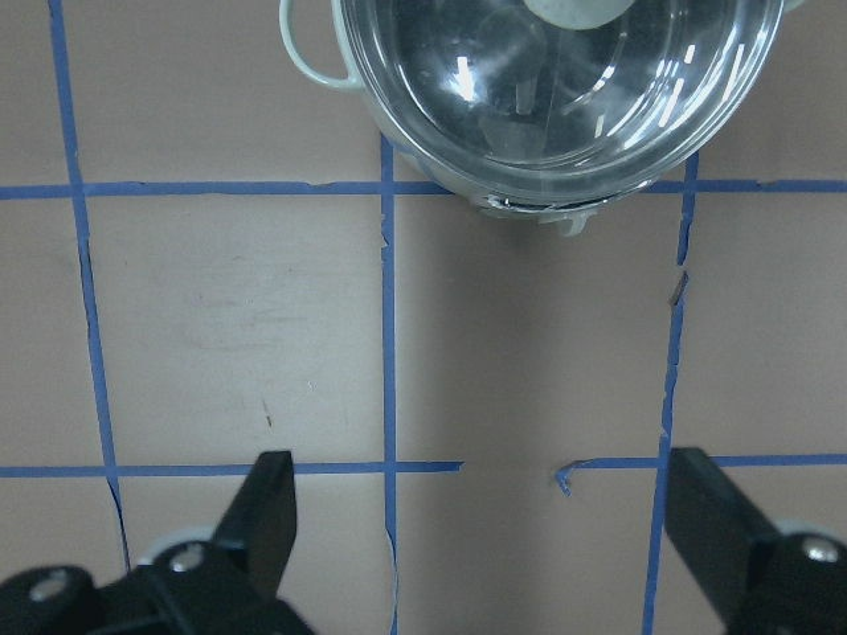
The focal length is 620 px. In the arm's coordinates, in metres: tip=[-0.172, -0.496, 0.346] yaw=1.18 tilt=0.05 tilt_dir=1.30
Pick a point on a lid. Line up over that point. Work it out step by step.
Lid: pixel (543, 111)
Where the gripper would land: (435, 277)
Offset right in the image ≈ 0.075 m
Offset up in the image ≈ 0.122 m
Image right, in the arm's axes = (cos(yaw), sin(yaw)) = (cos(1.18), sin(1.18)) = (0.381, 0.925)
Image up, in the arm's axes = (-sin(yaw), cos(yaw)) = (-0.925, 0.381)
Move = offset right × image right + offset up × image up = 0.075 × (0.381, 0.925) + 0.122 × (-0.925, 0.381) = (-0.084, 0.116) m
Target = tip + move = (-0.172, -0.496) + (-0.084, 0.116) = (-0.256, -0.380) m
Length of the move = √((-0.084)² + 0.116²) = 0.143 m
Lined up already (within 0.02 m)? 0.143 ≥ 0.02, so no
